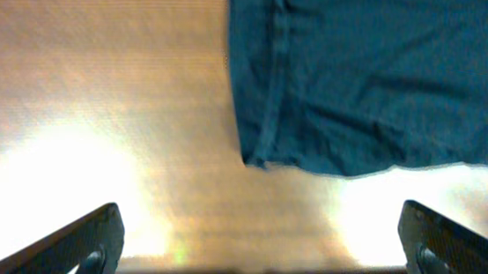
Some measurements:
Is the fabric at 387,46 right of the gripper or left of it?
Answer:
right
